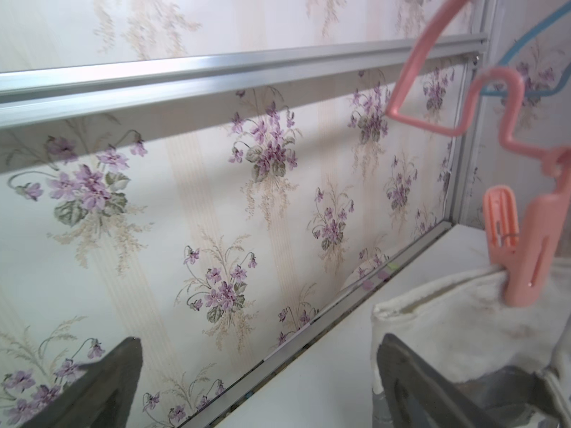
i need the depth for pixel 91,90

0.160 meters

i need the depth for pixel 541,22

0.508 meters

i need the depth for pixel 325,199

0.437 meters

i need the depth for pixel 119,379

0.076 meters

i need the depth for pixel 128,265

0.253 meters

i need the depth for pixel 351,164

0.456 meters

